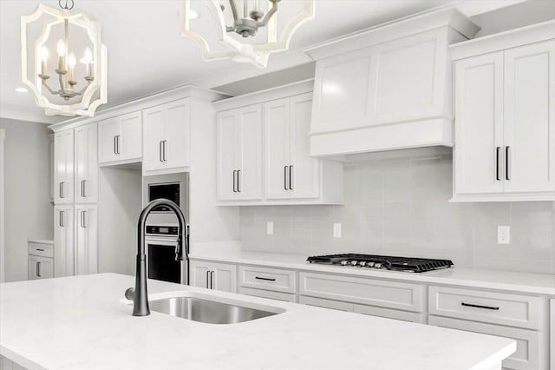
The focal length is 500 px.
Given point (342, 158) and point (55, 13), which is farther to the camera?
point (342, 158)

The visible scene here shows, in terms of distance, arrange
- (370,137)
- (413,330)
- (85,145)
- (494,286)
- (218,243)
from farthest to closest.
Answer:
1. (85,145)
2. (218,243)
3. (370,137)
4. (494,286)
5. (413,330)

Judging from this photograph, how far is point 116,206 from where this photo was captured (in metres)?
5.93

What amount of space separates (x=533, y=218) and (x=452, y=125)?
72 cm

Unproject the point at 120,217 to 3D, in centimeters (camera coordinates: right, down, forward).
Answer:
(-188, 39, 595)

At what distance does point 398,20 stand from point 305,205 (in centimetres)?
166

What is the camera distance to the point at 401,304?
2.92 metres

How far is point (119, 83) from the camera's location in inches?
207

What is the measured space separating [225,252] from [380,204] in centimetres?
162

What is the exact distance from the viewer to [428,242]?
3441 mm

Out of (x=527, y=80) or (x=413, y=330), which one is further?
(x=527, y=80)

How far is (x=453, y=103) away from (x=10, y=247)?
591 cm

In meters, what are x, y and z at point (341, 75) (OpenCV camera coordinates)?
(0.45, -0.77, 3.50)

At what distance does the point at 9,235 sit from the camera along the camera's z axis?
6.53m

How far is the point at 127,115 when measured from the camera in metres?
5.32

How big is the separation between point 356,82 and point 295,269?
136 centimetres

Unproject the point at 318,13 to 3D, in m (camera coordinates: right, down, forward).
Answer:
(0.28, -1.16, 3.37)

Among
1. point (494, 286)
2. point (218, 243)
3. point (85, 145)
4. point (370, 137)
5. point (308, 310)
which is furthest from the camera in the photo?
point (85, 145)

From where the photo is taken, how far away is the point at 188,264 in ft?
14.6

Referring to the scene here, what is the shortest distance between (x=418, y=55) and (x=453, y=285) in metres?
1.41

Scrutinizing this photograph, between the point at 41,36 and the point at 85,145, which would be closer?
the point at 41,36

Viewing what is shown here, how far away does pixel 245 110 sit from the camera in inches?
172

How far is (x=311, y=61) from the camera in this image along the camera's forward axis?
409 cm
